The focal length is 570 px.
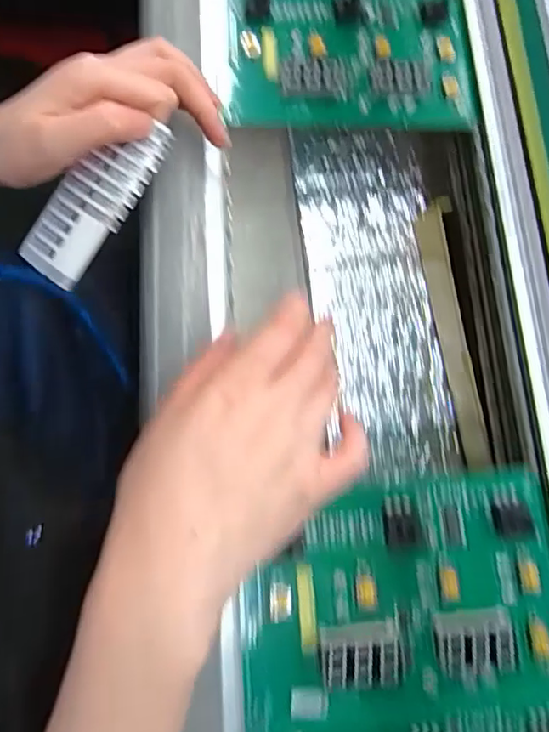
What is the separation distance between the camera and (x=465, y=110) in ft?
1.126

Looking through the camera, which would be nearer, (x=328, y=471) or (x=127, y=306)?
(x=328, y=471)

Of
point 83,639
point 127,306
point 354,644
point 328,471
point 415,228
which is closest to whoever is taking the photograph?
point 83,639

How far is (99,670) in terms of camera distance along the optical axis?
238 millimetres

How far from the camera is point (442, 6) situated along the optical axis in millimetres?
332

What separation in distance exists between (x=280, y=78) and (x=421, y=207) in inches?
6.87

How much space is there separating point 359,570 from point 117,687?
0.136 meters

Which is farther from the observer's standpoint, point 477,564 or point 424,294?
point 424,294

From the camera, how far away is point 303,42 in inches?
12.68

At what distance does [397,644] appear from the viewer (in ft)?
1.084

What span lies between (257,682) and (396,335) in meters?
0.227

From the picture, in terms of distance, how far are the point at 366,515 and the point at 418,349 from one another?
0.489 ft

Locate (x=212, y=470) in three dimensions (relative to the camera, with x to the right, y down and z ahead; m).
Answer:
(-0.025, 0.035, 0.242)

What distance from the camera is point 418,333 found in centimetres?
44.0

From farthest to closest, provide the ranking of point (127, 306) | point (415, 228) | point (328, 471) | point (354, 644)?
1. point (127, 306)
2. point (415, 228)
3. point (354, 644)
4. point (328, 471)

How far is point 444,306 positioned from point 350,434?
0.677ft

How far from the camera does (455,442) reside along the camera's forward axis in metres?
0.449

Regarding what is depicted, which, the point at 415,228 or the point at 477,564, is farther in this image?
the point at 415,228

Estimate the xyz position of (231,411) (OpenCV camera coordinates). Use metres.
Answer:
(-0.019, 0.014, 0.249)

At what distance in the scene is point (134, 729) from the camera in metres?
0.245

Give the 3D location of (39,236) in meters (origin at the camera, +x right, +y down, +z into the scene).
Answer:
(-0.113, -0.064, 0.259)

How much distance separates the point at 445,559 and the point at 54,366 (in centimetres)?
29.9

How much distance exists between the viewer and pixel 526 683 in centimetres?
34.7
